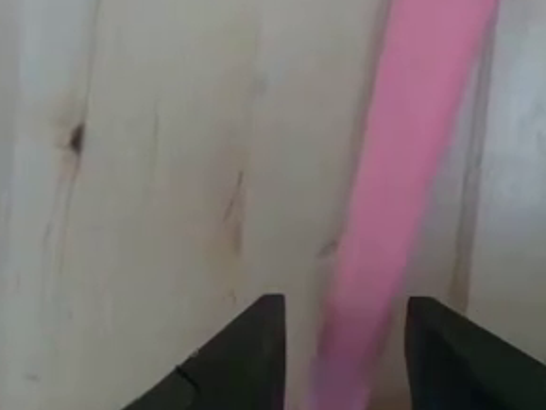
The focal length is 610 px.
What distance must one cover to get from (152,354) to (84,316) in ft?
0.051

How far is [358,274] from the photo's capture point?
11.3 centimetres

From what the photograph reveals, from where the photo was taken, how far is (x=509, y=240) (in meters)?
0.113

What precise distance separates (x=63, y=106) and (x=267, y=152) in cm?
4.1

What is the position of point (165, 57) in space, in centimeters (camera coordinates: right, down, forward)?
(-2.0, -2.8, 11.8)

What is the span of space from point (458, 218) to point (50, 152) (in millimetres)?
79

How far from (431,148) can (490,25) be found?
2.5 cm

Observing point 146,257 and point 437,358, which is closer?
point 437,358

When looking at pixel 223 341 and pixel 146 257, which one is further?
pixel 146 257

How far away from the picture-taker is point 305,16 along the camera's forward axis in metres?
0.115

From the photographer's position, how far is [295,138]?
0.116 metres

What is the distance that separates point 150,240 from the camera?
0.120 meters

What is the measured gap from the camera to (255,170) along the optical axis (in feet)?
0.384

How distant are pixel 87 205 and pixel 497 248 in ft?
0.258

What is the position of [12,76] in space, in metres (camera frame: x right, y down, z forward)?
(-0.050, -0.025, 0.121)

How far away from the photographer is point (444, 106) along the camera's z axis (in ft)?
0.363

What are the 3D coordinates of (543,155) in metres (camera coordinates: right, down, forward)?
(0.050, -0.009, 0.111)

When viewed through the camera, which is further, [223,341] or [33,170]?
[33,170]

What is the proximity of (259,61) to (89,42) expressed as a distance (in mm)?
33

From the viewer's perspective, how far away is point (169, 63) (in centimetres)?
11.8

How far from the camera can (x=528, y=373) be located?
0.073m
